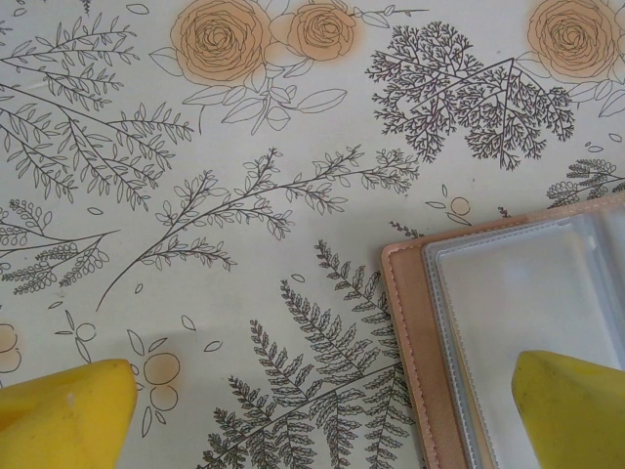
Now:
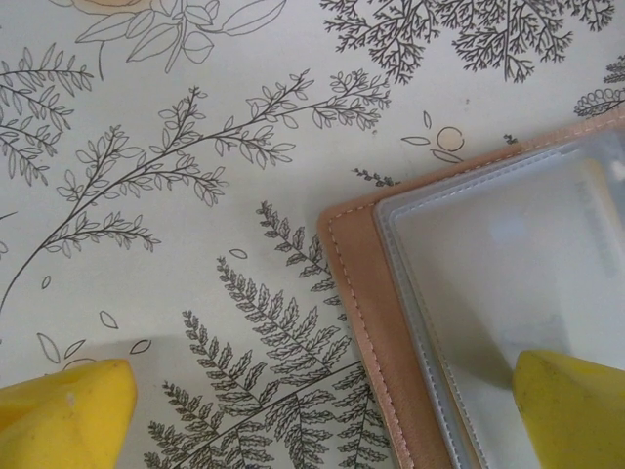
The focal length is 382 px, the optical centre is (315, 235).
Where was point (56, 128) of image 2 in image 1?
[159, 167]
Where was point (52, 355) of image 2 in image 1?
[138, 348]
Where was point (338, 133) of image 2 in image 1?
[379, 194]
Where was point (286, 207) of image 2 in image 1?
[337, 245]
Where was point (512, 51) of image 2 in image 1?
[505, 148]
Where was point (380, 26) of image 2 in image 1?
[414, 119]
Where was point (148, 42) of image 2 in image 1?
[240, 110]
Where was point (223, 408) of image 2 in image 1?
[276, 400]
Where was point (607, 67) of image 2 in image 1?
[569, 167]
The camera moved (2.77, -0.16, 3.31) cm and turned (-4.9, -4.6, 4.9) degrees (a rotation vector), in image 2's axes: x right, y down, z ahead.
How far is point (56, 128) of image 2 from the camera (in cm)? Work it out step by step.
In image 1: (159, 167)
Lens distortion: small
Corrected for the turn = (159, 167) rotated by (4.9, 4.6, -4.9) degrees = (185, 148)
Disparity in x = 185 - 56 = 129 px
Pixels from centre = 185 - 315 = -130 px
Depth = (focal length · move right - pixels from centre · move ahead) / disparity = (382 · 2.77 - (-130) · 3.31) / 129 = (1058.14 - (-430.3)) / 129 = 1488.44 / 129 = 11.5 cm
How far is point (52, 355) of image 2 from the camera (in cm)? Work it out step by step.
In image 1: (138, 348)
Lens distortion: small
Corrected for the turn = (138, 348) rotated by (4.9, 4.6, -4.9) degrees = (186, 323)
Disparity in x = 186 - 52 = 134 px
Pixels from centre = 186 - 315 = -129 px
Depth = (focal length · move right - pixels from centre · move ahead) / disparity = (382 · 2.77 - (-129) · 3.31) / 134 = (1058.14 - (-426.99)) / 134 = 1485.13 / 134 = 11.1 cm
